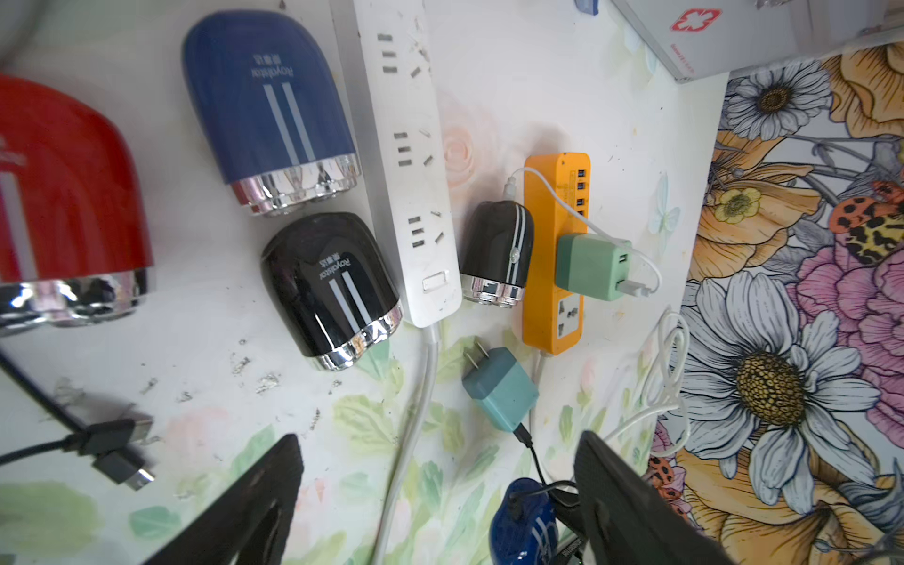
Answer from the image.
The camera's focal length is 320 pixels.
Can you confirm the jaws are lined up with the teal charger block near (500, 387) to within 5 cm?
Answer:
nope
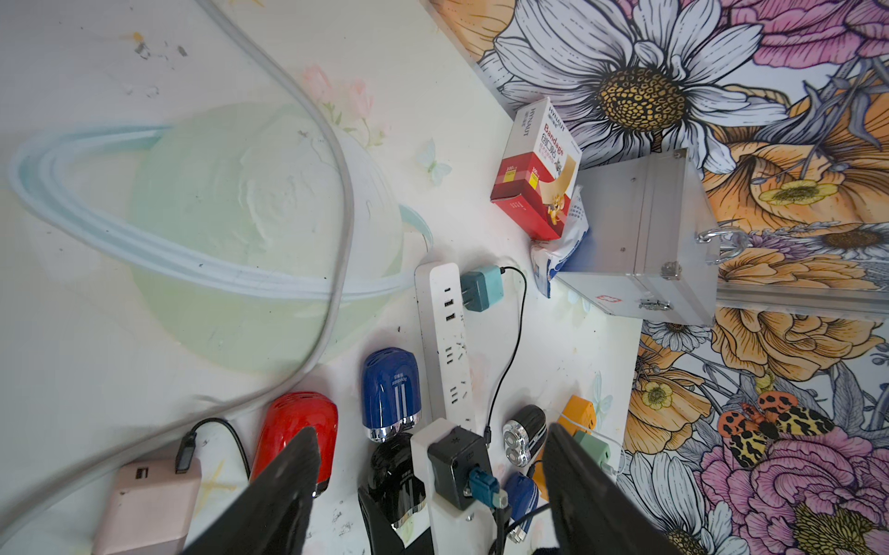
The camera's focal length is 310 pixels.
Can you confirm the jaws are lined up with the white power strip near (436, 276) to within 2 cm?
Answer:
nope
